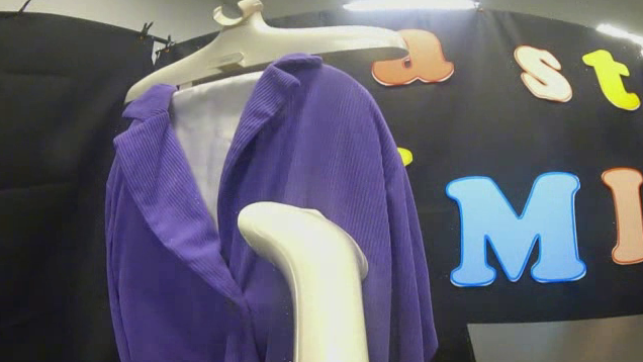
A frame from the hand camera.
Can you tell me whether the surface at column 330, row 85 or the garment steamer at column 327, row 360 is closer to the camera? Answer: garment steamer at column 327, row 360
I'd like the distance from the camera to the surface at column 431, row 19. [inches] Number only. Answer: 36.5
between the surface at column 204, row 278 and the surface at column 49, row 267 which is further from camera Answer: surface at column 49, row 267
